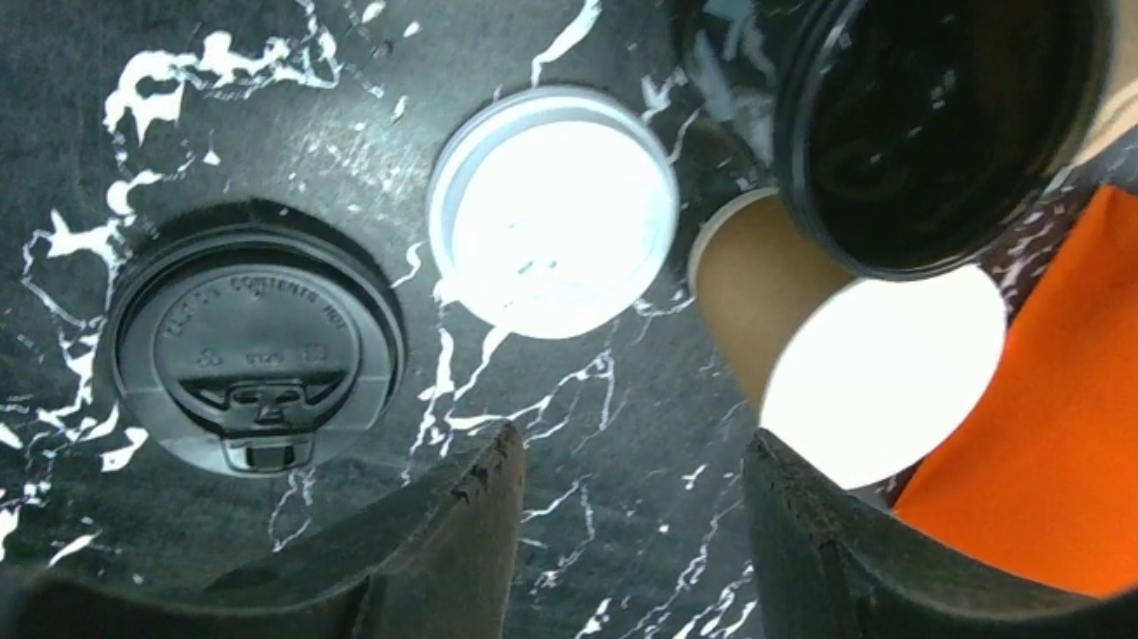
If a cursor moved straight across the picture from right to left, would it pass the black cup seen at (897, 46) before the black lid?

yes

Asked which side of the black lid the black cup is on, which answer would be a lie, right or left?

left

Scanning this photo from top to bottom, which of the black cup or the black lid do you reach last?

the black lid

